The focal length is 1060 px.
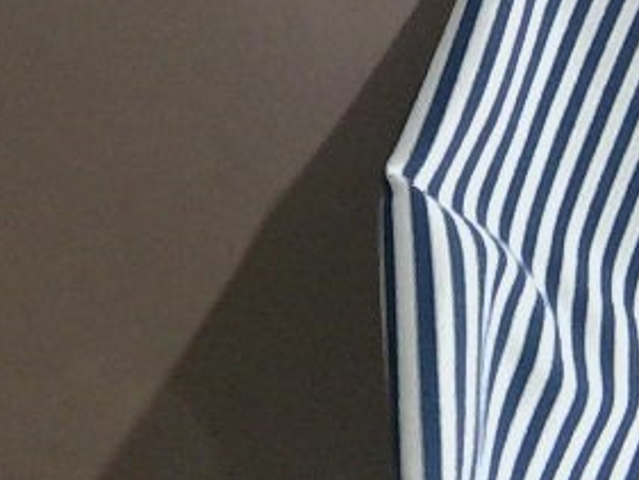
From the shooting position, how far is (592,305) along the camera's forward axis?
222mm

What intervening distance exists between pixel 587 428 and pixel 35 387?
110 mm

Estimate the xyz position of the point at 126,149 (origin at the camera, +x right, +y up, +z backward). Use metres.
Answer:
(-0.038, 0.018, -0.208)

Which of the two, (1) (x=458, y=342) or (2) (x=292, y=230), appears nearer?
(1) (x=458, y=342)

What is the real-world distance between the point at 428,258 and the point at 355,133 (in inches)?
1.41

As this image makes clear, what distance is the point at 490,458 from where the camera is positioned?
203 mm

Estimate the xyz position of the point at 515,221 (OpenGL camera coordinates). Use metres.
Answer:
(0.039, 0.004, -0.214)

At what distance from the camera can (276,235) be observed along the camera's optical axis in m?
0.212

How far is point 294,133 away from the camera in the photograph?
0.211 m

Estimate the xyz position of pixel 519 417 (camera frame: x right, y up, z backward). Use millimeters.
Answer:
(39, -34, -209)

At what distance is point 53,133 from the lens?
207 millimetres

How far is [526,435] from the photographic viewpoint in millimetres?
209

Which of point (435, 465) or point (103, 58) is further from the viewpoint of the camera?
point (103, 58)

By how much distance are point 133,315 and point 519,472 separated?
81 millimetres

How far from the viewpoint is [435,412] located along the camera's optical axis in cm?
17.5

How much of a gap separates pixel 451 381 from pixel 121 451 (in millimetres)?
72

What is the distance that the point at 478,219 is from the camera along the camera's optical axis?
0.210m

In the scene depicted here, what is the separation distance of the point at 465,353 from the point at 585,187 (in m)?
0.059

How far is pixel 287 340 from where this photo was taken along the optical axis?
0.701 ft

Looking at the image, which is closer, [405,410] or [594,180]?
[405,410]

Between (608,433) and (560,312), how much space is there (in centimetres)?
2.7
